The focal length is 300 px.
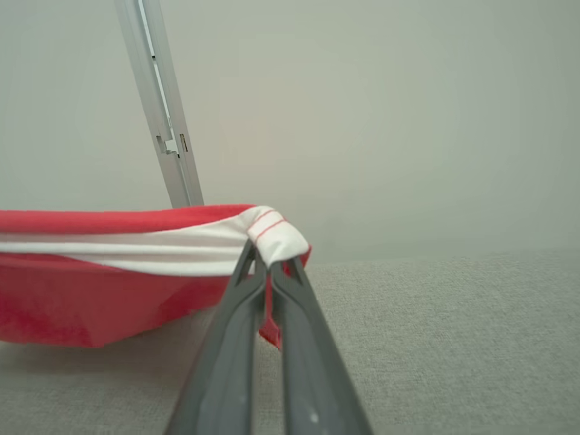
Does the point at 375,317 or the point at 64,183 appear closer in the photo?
the point at 375,317

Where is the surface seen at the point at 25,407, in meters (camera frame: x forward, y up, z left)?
(0.201, -0.147, 0.203)

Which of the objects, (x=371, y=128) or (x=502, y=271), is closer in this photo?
(x=502, y=271)

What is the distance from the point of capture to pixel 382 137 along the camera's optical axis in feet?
1.898

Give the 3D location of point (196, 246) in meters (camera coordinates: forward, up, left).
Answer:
(0.109, -0.011, 0.035)

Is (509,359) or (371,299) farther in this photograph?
(371,299)

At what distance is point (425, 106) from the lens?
0.557 m

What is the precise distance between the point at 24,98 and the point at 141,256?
0.701 meters

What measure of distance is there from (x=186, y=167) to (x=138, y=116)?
0.136 metres

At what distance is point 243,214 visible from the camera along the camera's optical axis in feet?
0.352

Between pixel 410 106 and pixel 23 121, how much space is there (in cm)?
78.0

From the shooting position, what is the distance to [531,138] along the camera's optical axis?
581 millimetres

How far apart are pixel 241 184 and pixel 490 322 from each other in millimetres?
472

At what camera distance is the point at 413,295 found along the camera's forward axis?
301mm

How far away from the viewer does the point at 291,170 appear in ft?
1.985

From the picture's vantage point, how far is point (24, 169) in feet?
1.980

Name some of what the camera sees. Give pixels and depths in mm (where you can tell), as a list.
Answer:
- metal rail (162, 103): 553 mm
- garment (54, 290)

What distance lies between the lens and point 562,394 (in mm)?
203
